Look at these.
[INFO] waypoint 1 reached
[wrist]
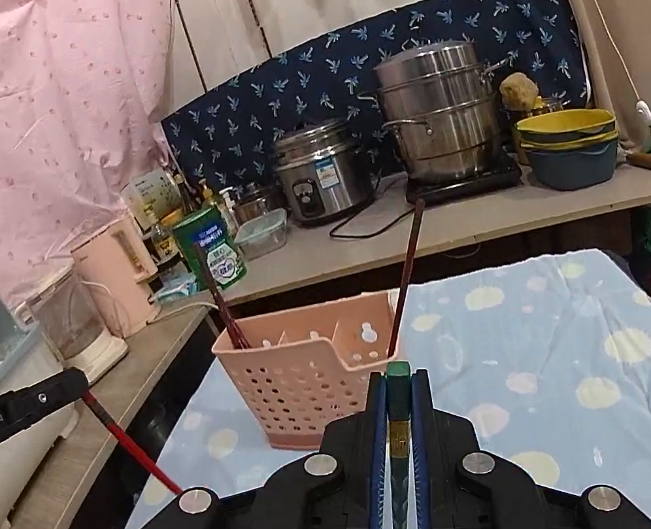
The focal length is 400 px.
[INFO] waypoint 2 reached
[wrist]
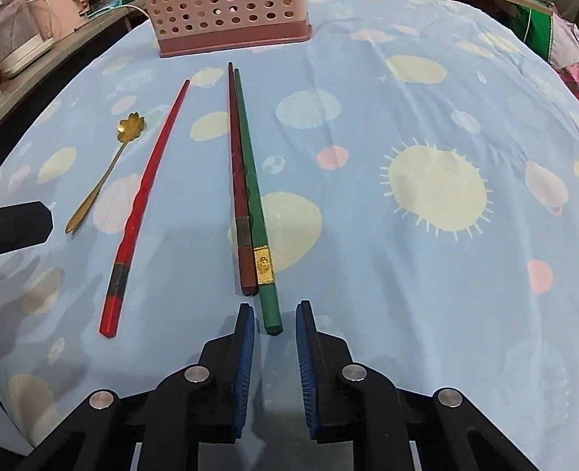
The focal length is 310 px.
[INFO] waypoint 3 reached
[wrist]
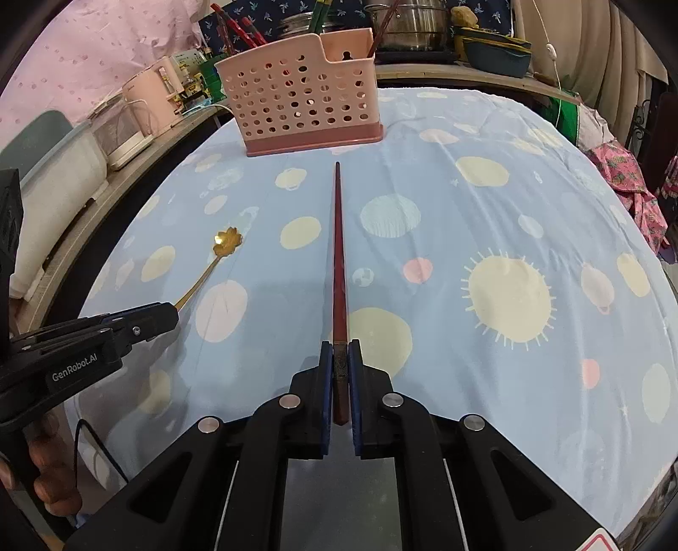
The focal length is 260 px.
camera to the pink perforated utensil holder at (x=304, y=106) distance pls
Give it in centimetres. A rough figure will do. The estimated depth of the pink perforated utensil holder at (x=304, y=106) from the camera is 25 cm.
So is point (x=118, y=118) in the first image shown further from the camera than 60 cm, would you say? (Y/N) Y
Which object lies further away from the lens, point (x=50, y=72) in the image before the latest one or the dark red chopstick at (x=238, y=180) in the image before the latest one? When point (x=50, y=72) in the image before the latest one and the dark red chopstick at (x=238, y=180) in the image before the latest one are compared by camera distance, the farther is point (x=50, y=72) in the image before the latest one.
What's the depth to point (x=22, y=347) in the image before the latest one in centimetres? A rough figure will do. The camera sees point (x=22, y=347) in the image before the latest one at a depth of 13 cm.
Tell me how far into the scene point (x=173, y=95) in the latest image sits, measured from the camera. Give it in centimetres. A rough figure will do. Point (x=173, y=95) in the latest image lies at roughly 52 cm from the camera.
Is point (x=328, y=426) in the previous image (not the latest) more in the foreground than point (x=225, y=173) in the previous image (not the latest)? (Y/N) Y
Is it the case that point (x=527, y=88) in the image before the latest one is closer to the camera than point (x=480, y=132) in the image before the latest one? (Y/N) N
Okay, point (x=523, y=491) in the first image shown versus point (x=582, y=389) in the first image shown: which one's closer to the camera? In the comparison between point (x=523, y=491) in the first image shown and point (x=582, y=389) in the first image shown, the closer to the camera is point (x=523, y=491) in the first image shown.
